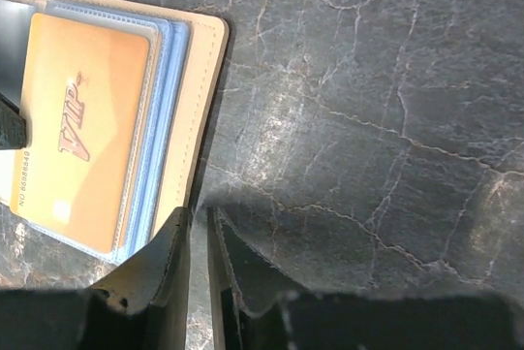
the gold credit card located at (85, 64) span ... 8.6 centimetres
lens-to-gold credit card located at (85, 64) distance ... 15.8 centimetres
